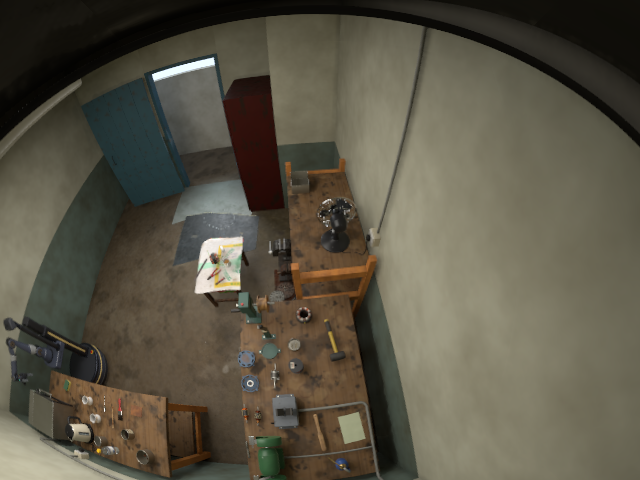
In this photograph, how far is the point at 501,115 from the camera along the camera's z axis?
459 millimetres

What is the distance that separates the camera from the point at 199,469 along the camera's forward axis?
4.355ft

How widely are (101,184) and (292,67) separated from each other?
3.49 m

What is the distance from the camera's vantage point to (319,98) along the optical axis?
7.716 feet

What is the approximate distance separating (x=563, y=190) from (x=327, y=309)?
1707mm

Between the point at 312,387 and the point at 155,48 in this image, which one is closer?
the point at 312,387

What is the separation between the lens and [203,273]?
238.6cm

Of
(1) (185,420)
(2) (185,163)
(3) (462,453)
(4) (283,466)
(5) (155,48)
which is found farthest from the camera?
(2) (185,163)

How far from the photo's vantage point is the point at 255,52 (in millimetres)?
2425

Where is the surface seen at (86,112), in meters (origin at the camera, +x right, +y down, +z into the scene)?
(-3.221, -1.759, 2.117)

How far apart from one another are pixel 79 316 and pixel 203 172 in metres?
3.19

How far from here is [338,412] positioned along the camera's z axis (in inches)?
55.18

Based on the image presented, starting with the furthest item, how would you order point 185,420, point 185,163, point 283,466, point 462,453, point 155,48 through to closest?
point 185,163 → point 155,48 → point 185,420 → point 283,466 → point 462,453

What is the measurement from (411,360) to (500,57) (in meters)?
1.32

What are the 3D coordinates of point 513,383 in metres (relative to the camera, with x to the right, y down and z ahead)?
(0.511, 0.379, 0.456)

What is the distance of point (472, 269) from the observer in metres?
0.68

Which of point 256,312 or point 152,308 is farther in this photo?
point 152,308

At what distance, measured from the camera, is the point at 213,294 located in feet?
9.06

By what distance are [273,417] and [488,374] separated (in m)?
1.38

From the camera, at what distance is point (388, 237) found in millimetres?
1426

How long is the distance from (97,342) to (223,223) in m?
2.50

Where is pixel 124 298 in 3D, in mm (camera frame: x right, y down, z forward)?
(-2621, 784, 2638)

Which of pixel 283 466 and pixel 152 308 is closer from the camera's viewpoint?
pixel 283 466
